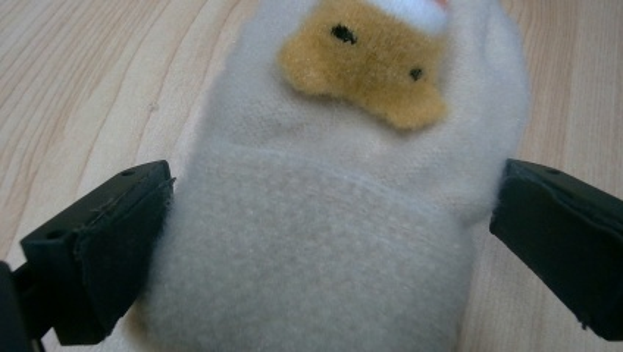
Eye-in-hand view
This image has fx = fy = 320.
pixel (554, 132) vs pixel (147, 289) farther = pixel (554, 132)
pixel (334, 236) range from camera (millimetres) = 60
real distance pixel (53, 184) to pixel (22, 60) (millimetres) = 58
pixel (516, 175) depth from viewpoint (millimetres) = 74
